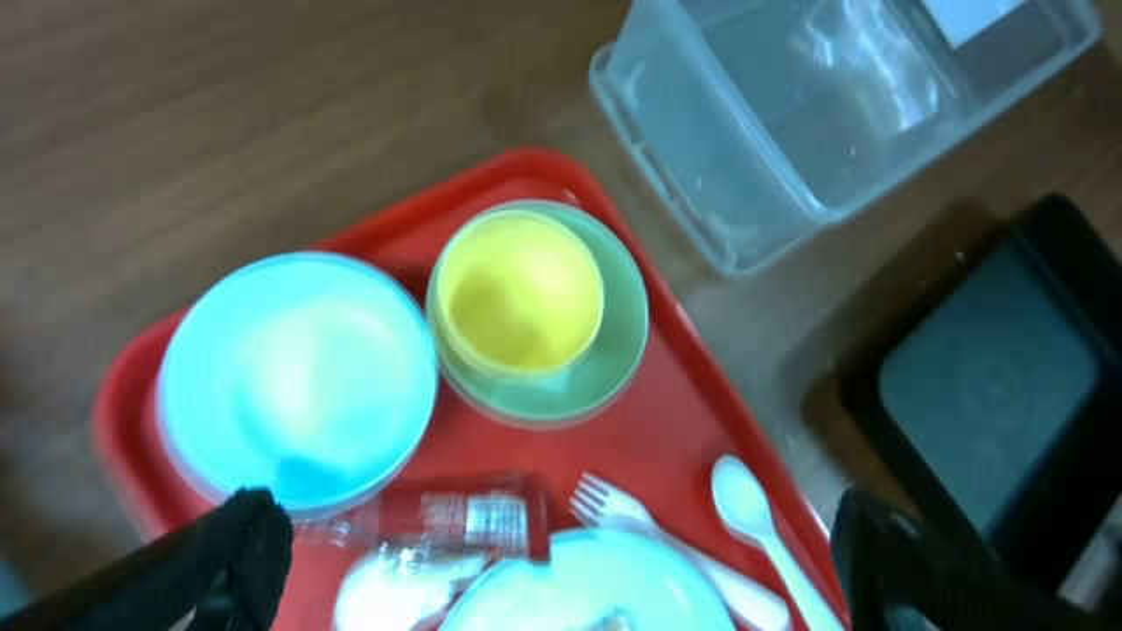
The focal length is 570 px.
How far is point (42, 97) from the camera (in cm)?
30.4
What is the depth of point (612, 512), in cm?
32.9
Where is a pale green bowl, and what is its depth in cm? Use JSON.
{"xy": [605, 379], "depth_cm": 30.3}
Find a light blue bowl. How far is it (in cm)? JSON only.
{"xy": [298, 379], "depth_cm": 28.1}
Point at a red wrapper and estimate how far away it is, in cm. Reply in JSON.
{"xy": [465, 516], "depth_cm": 28.2}
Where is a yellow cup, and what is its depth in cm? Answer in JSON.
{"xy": [518, 293], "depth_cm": 31.7}
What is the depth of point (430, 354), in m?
0.274
